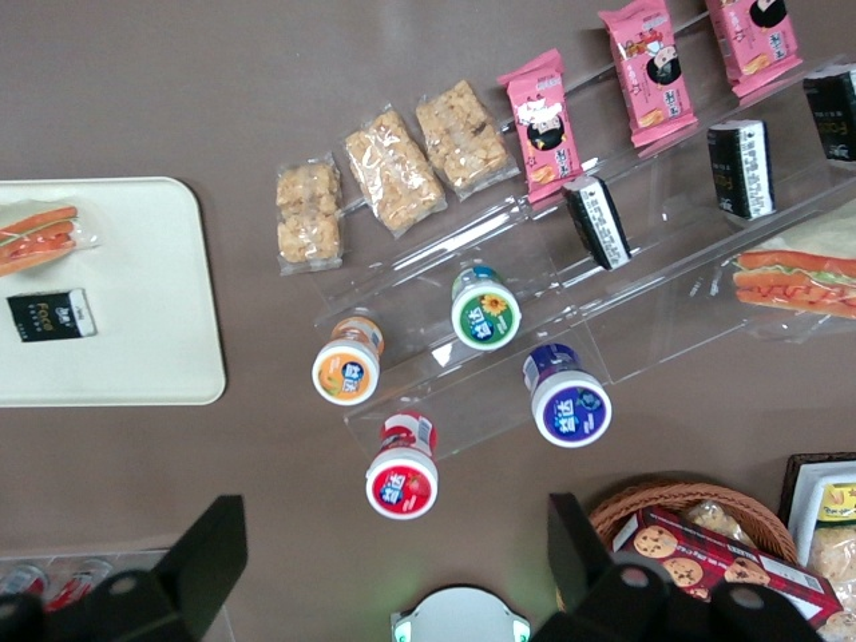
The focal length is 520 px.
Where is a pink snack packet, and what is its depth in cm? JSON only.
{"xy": [639, 27], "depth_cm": 43.8}
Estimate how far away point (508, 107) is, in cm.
52.0
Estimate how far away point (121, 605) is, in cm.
9.0
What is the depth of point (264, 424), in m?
0.635
